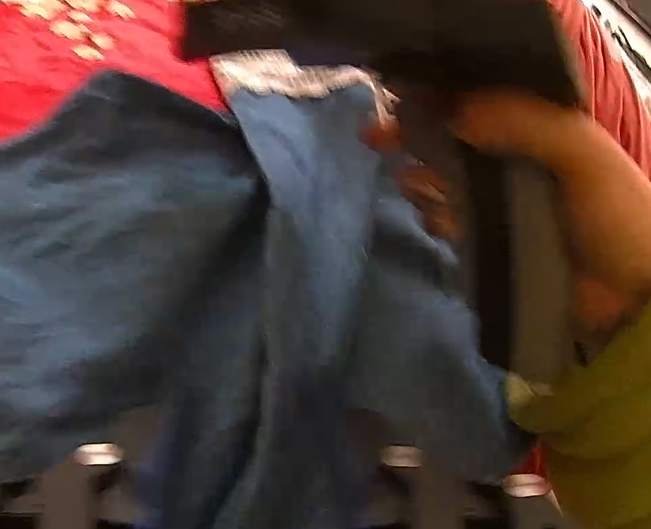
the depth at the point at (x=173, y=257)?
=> 5.1 in
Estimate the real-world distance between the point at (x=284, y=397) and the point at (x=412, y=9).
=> 4.6 in
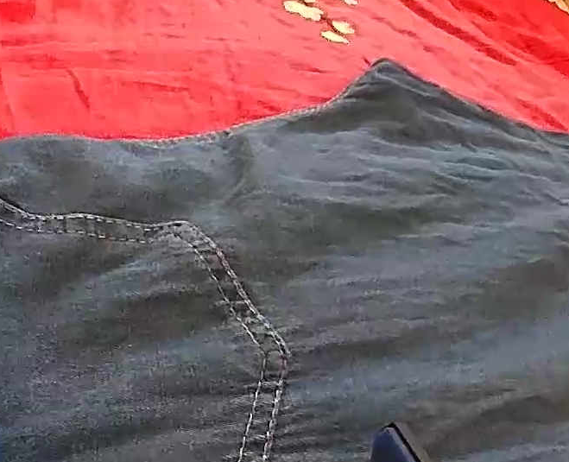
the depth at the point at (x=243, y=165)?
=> 6.7 in
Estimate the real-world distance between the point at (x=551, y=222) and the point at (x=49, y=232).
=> 7.3 in
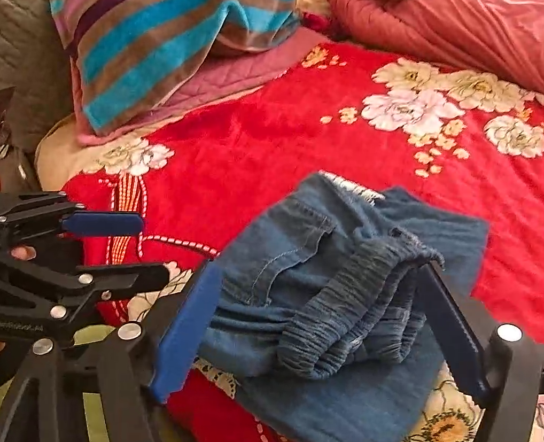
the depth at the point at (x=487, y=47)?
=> 18.8 in
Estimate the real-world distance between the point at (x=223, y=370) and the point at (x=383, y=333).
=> 4.0 in
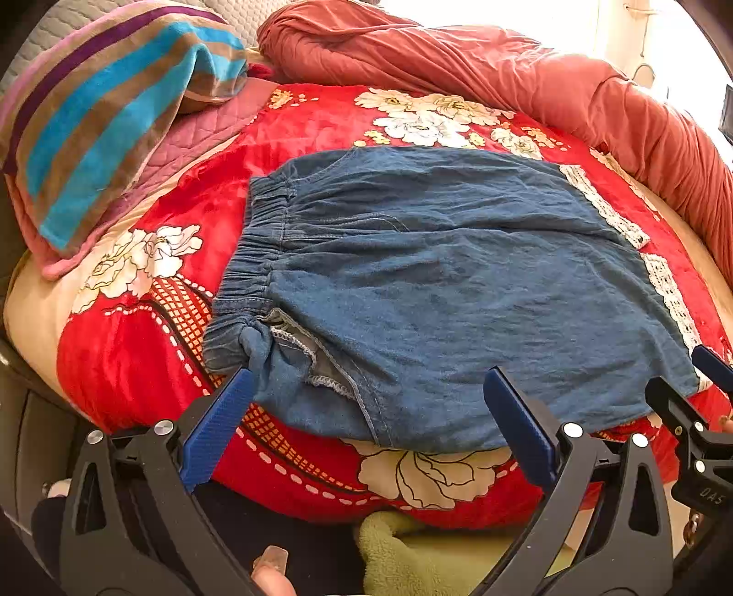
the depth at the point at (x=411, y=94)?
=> 20.3 in
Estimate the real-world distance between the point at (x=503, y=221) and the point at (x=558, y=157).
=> 13.8 in
